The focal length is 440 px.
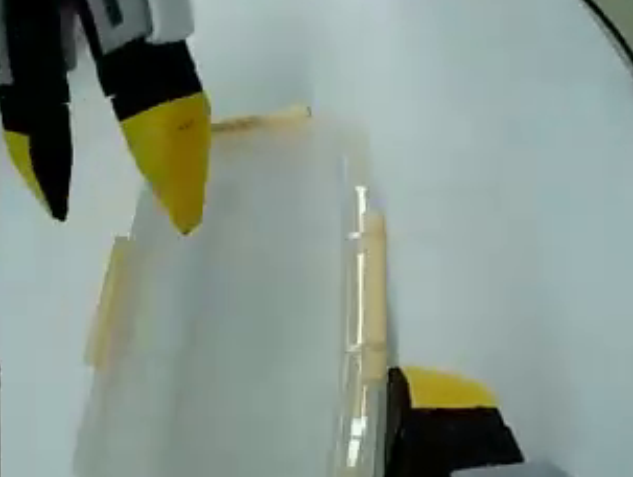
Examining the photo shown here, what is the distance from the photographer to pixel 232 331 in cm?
23.5

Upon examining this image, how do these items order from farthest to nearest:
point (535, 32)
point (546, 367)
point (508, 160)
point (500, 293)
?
1. point (535, 32)
2. point (508, 160)
3. point (500, 293)
4. point (546, 367)

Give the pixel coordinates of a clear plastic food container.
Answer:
(235, 337)

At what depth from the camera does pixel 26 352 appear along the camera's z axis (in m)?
0.256

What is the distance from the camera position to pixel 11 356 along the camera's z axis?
0.256 meters

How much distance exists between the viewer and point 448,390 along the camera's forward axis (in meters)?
0.104

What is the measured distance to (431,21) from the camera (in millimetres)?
307

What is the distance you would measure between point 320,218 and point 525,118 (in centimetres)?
14.4

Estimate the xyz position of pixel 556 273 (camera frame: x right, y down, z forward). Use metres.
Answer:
(0.126, 0.022, 0.204)

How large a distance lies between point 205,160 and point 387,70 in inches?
7.86

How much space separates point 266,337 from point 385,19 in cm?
25.5

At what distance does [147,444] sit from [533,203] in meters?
0.243

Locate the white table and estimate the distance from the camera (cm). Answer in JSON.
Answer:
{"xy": [517, 128], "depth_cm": 24.7}

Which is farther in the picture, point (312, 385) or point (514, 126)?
point (514, 126)

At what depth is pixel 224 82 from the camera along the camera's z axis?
0.337 meters

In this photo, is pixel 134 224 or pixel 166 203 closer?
pixel 166 203

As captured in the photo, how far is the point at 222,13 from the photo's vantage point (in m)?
0.391

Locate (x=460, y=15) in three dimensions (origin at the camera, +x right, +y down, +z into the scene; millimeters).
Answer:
(123, -163, 302)

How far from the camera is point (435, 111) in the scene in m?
0.269
